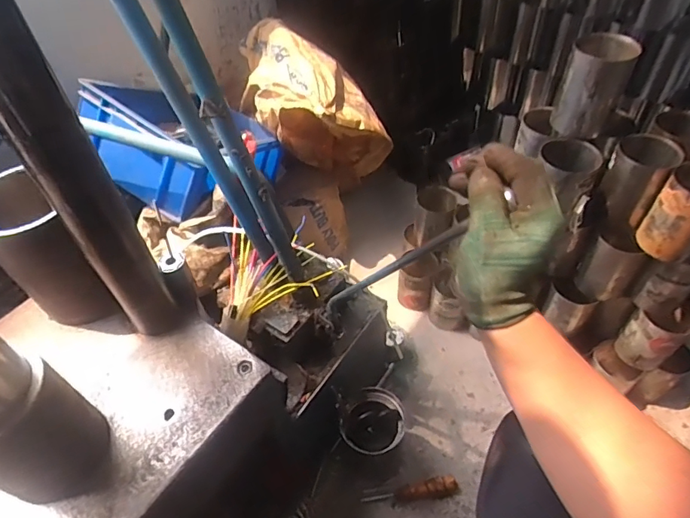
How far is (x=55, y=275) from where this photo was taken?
0.608m

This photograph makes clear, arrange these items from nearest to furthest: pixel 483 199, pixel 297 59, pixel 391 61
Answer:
1. pixel 483 199
2. pixel 297 59
3. pixel 391 61

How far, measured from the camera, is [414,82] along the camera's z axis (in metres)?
1.442

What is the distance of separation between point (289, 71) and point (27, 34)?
0.718 metres

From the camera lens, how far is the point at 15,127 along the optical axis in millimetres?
412

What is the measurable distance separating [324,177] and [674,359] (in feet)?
2.851

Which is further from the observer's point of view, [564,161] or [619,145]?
[564,161]

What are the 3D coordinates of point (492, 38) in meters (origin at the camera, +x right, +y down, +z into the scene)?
(0.442, -0.660, 1.415)

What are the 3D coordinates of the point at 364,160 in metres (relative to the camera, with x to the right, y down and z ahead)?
(0.049, -0.248, 1.182)

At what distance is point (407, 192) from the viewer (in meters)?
1.547

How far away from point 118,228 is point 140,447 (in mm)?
253

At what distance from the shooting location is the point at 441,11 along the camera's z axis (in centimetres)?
142.3

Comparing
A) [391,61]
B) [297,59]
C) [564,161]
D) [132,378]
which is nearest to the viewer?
[132,378]

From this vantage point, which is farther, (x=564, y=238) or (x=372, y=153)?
(x=372, y=153)

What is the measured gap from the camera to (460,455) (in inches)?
37.04

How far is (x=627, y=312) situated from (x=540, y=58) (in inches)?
32.40

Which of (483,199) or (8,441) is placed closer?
(483,199)

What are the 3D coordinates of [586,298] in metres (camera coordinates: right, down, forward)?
(0.468, 0.077, 0.915)

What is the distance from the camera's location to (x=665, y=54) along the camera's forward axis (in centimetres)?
117.1

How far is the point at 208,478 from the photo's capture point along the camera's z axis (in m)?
0.714

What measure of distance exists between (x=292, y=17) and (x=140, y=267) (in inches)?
46.41

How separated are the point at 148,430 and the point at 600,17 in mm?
1367

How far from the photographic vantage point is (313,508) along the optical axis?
2.851ft
